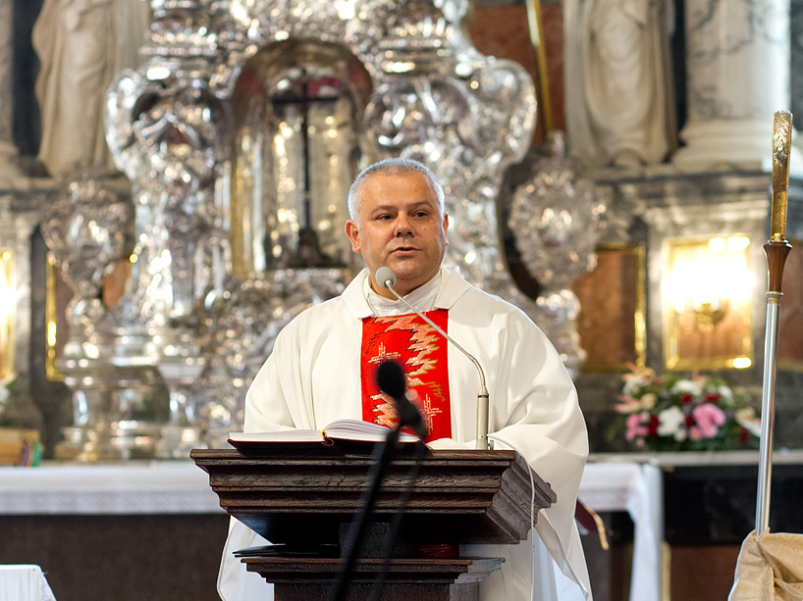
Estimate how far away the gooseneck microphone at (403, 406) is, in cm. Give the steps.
Opposite edges: (388, 360), (423, 442)
Physical span across the line of sight ≈ 14.6 cm
Span in pixels = √((423 − 388)² + (442 − 360)²) = 89 px
Focal length ≈ 2520 px
Depth = focal length × physical span ÷ span in pixels = 2520 × 14.6 ÷ 89 = 413.4 cm
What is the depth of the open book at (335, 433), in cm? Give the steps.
Opposite edges: (228, 442), (414, 434)
Physical span across the line of sight ≈ 36.5 cm
Span in pixels = √((414 − 228)² + (442 − 434)²) = 186 px
Depth = focal length × physical span ÷ span in pixels = 2520 × 36.5 ÷ 186 = 494.5 cm
